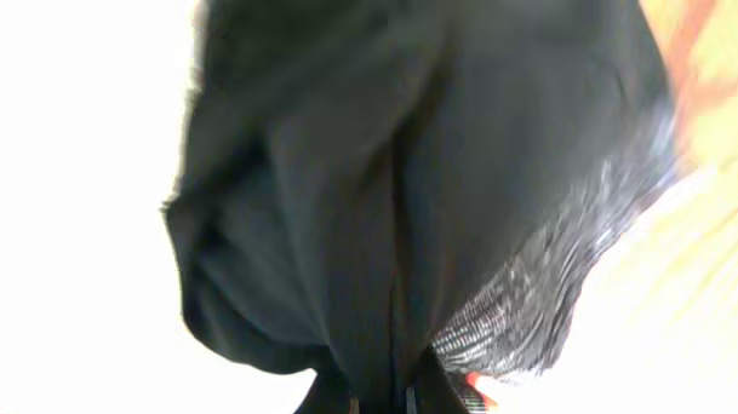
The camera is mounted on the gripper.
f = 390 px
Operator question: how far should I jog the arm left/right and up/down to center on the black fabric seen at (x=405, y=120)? 1.0 centimeters to the right, 3.2 centimeters up.
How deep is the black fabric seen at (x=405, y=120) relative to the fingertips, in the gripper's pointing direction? 13.1 centimeters.
